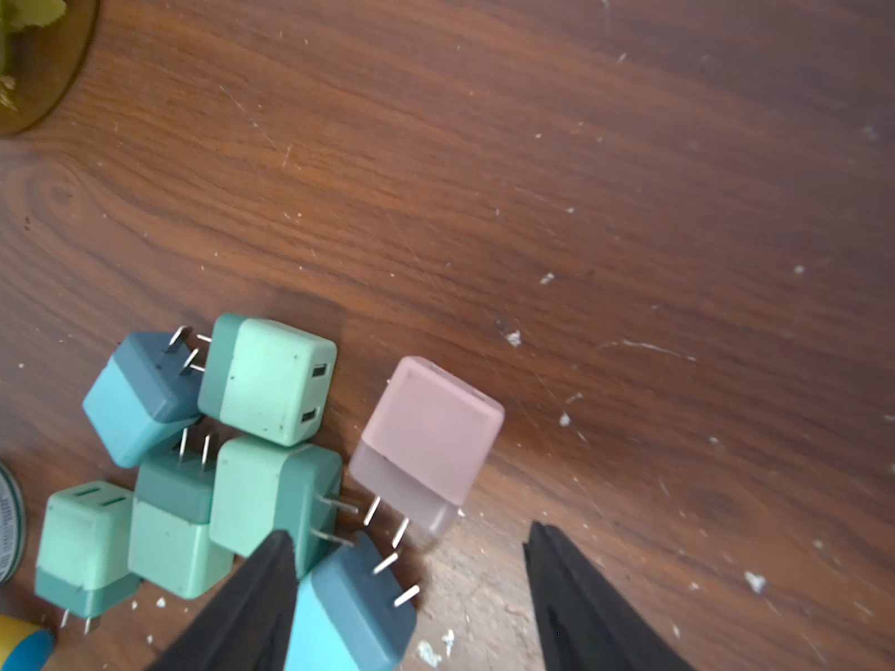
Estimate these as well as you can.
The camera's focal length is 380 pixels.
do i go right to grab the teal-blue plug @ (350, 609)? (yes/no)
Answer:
no
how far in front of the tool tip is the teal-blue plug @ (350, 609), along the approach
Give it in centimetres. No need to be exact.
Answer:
2 centimetres
